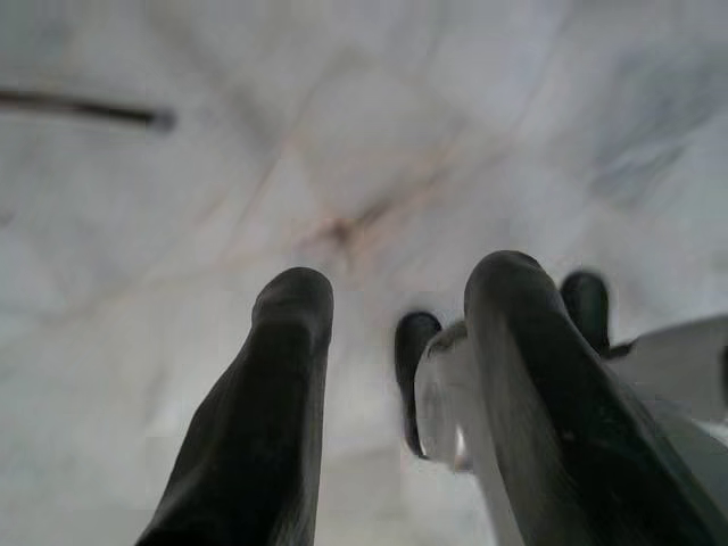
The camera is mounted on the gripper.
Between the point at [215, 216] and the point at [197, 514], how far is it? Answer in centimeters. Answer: Straight line: 60.5 centimeters.
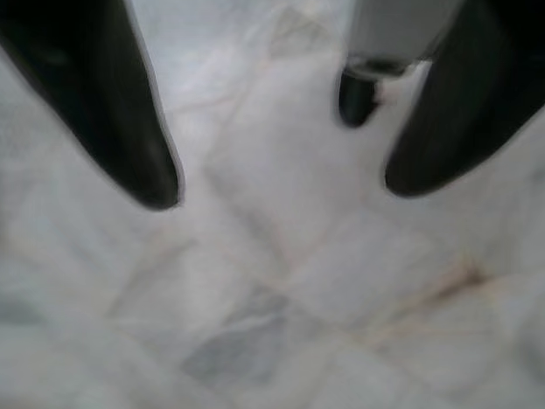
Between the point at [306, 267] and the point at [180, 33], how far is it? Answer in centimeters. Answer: Straight line: 50.1 centimeters.
